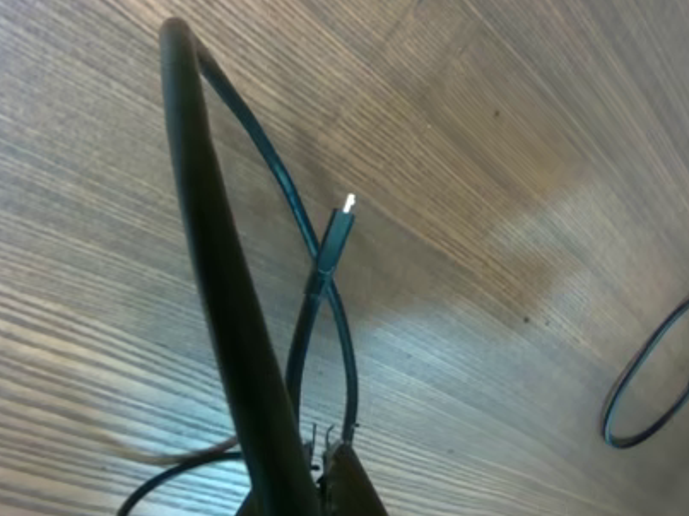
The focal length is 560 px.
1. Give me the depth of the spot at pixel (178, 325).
Somewhere near 27.4 cm.
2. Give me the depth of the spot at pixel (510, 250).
Somewhere near 36.5 cm.
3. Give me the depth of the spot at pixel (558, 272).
Somewhere near 39.9 cm.
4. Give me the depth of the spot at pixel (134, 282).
Somewhere near 25.4 cm.
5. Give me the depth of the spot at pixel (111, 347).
Somewhere near 26.2 cm.
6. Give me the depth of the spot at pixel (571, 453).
Somewhere near 52.9 cm.
